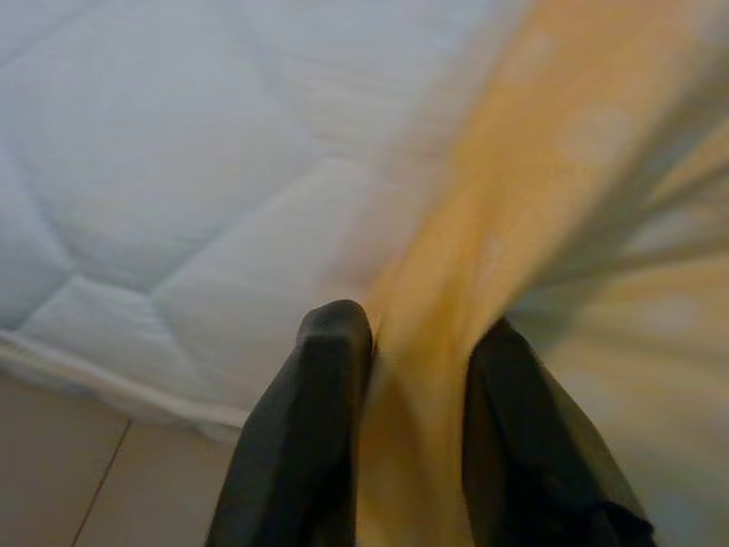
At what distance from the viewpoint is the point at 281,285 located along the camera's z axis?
0.151 metres

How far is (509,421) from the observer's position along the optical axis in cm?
6.3

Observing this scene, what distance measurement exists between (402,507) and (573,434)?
0.042 metres

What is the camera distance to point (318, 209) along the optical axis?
5.71 inches

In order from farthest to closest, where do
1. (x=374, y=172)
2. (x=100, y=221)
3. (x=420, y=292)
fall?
(x=100, y=221), (x=374, y=172), (x=420, y=292)

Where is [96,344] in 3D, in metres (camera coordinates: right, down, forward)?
(-0.107, 0.026, 0.178)

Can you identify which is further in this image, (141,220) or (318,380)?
(141,220)

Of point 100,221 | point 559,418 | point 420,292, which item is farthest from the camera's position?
point 100,221

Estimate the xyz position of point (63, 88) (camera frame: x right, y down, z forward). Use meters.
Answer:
(-0.116, -0.072, 0.171)

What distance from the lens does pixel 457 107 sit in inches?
5.33

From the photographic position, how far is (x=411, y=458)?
0.085 metres

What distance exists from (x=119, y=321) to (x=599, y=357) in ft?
0.535

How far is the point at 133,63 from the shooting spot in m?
0.166

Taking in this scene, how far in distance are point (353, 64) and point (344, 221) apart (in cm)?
5.2

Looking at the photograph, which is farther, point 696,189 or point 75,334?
point 75,334

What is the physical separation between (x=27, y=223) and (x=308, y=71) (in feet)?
0.399

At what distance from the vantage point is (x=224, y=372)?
0.564ft

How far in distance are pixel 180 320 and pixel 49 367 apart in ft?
0.232

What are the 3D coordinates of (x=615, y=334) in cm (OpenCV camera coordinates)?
(5.3, 1.2, 9.8)

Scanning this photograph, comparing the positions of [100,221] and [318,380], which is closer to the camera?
[318,380]

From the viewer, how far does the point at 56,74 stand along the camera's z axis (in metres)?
0.172

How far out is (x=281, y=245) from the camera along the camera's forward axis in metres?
0.149
